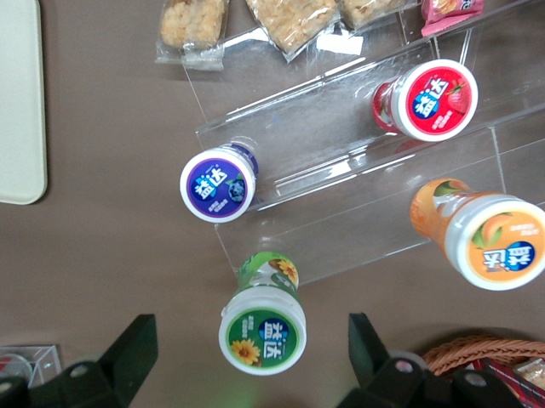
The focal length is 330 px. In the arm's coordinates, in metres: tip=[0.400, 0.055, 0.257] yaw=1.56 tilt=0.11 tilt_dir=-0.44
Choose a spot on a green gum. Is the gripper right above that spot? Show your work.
Green gum: at (264, 315)
Going straight down, the gripper lands at: (279, 198)
Error right in the image ~ 0.000 m
Error up in the image ~ -0.024 m
Image right, in the arm's axes = (cos(yaw), sin(yaw)) = (cos(1.56), sin(1.56)) = (0.011, 1.000)
Image up, in the arm's axes = (-sin(yaw), cos(yaw)) = (-1.000, 0.011)
Move = error right * image right + error up * image up = 0.000 * (0.011, 1.000) + (-0.024) * (-1.000, 0.011) = (0.024, 0.000) m
Target = tip + move = (0.400, 0.055) + (0.024, 0.000) = (0.424, 0.055) m
Length of the move = sqrt(0.024**2 + 0.000**2) = 0.024 m
Lined up (within 0.02 m)? 0.024 >= 0.02, so no
